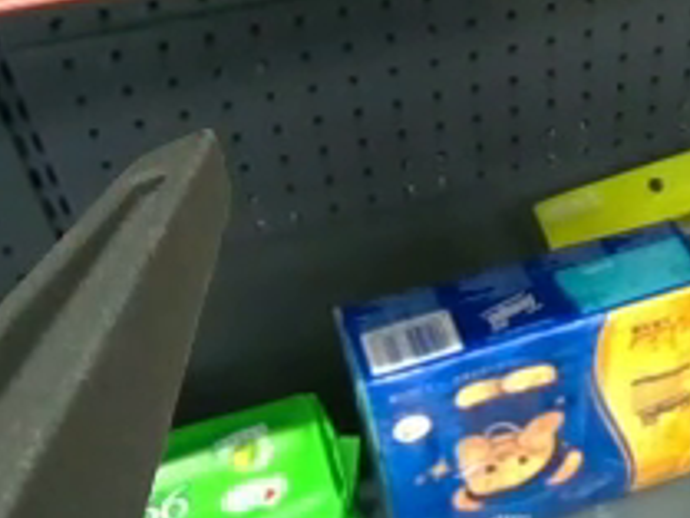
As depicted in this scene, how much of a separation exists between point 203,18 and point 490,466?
10.60 inches

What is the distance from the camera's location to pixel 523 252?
2.302 ft

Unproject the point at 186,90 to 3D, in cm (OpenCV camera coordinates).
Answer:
(-8.0, -9.0, 59.5)

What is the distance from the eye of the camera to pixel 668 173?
670 millimetres

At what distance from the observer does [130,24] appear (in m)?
0.57

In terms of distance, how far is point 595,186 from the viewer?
673 millimetres

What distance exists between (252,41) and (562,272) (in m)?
0.22

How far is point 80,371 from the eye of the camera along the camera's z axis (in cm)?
9.8

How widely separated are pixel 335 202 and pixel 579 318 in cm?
23.5

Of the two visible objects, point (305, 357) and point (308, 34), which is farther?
point (305, 357)

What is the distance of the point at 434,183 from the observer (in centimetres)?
66.2

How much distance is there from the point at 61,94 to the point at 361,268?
21.0 cm

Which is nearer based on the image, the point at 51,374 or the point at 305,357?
the point at 51,374

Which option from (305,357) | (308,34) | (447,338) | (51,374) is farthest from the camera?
(305,357)

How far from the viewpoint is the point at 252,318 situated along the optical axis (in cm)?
69.9

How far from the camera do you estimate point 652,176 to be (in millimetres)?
671

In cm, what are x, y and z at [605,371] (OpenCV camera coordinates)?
(11.8, 5.1, 47.3)

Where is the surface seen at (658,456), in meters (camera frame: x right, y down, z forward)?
(0.159, 0.101, 0.530)

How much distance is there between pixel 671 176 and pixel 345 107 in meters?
0.22

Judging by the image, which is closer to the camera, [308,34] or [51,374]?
[51,374]

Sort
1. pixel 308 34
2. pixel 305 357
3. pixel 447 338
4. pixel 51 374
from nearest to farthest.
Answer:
pixel 51 374, pixel 447 338, pixel 308 34, pixel 305 357

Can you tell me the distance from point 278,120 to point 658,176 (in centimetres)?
24.4

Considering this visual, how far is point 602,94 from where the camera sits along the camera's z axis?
0.64 m
